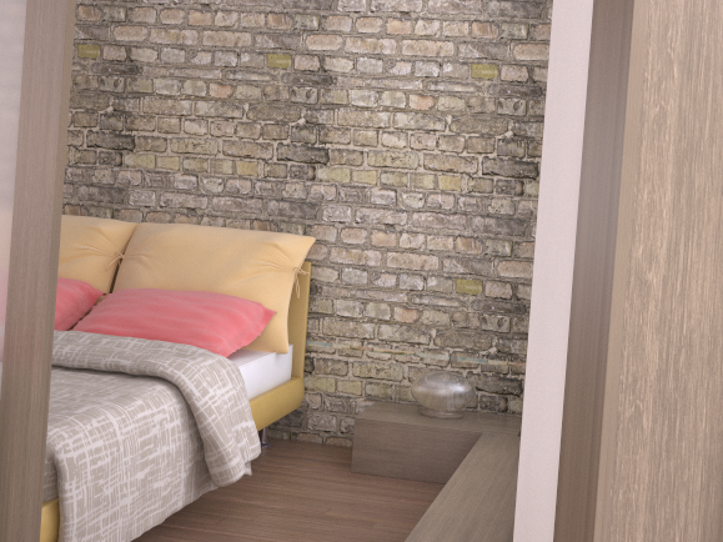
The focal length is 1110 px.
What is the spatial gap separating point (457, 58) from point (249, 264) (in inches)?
53.3

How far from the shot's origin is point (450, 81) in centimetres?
510

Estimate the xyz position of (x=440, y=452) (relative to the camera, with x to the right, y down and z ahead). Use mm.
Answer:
(338, 772, 4766)

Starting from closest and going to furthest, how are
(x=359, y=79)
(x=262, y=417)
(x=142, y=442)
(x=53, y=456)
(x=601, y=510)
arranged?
(x=601, y=510) → (x=53, y=456) → (x=142, y=442) → (x=262, y=417) → (x=359, y=79)

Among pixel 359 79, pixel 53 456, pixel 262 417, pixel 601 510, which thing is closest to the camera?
pixel 601 510

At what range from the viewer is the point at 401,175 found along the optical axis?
5.18m

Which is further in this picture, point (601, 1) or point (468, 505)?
point (468, 505)

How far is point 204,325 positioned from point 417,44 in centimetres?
163

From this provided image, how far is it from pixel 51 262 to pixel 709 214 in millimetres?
1421

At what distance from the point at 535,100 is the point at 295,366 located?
5.55 ft

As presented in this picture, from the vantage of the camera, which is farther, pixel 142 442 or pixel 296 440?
pixel 296 440

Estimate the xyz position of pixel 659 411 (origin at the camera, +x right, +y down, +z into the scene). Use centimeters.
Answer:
(54, 26, 201)

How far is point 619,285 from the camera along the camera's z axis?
1.94 m

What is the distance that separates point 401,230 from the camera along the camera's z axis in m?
5.20

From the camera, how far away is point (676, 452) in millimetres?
2036

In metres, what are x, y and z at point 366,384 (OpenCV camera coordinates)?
(0.03, 0.53, 5.29)

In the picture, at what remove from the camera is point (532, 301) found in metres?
2.21

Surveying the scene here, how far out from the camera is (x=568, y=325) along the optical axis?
6.90ft

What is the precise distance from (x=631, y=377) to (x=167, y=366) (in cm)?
229

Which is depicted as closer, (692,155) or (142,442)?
(692,155)

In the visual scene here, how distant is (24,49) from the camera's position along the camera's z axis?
97.8 inches

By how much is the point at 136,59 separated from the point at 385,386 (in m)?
2.02

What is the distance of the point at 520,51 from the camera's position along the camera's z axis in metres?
5.00
